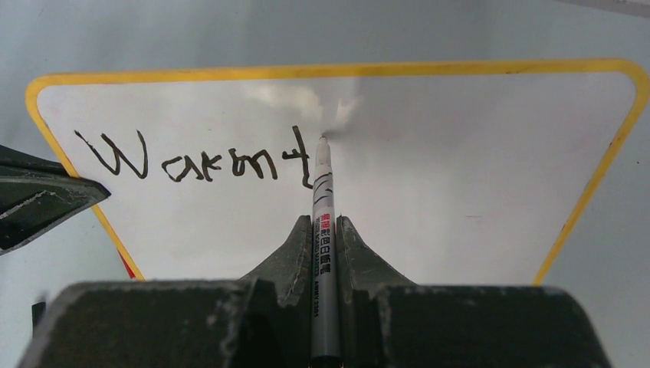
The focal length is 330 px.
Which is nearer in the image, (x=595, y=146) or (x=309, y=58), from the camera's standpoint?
(x=595, y=146)

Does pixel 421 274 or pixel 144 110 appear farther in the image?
pixel 421 274

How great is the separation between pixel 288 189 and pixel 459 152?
0.11 m

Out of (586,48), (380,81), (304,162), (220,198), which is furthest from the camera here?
(586,48)

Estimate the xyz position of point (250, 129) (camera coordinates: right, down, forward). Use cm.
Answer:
(-4.7, -3.4, 20.0)

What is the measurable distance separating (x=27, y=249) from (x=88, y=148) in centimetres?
29.5

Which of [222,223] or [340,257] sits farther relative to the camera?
[222,223]

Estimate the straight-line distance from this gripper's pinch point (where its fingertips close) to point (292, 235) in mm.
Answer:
37

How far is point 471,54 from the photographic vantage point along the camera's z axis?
15.90 inches

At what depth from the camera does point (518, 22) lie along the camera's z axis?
16.03 inches

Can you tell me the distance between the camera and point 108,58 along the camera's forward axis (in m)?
0.43

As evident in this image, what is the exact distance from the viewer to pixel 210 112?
0.637 feet

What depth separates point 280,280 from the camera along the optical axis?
0.08 m

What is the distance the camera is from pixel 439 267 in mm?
267

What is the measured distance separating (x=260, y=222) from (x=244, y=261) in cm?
4.9

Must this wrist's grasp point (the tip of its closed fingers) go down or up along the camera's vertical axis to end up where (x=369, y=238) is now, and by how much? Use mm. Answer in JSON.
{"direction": "down", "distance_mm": 24}

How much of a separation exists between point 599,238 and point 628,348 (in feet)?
0.38

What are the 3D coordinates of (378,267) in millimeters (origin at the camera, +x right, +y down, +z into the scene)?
(13, 22, 87)

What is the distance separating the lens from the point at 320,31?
0.42m

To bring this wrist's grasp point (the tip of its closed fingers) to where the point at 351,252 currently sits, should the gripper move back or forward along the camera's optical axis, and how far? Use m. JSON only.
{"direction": "back", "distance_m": 0.052}

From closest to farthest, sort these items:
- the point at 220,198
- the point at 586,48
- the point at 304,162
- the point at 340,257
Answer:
the point at 340,257 → the point at 304,162 → the point at 220,198 → the point at 586,48

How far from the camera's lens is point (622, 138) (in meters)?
0.19

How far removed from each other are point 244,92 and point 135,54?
344 mm

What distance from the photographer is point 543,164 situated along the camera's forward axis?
206 millimetres

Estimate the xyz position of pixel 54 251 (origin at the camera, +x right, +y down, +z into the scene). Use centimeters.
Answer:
(-33.1, 8.0, 39.5)

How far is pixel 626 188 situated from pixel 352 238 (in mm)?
419

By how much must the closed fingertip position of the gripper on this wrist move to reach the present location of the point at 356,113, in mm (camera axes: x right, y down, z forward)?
(17, -59, 41)
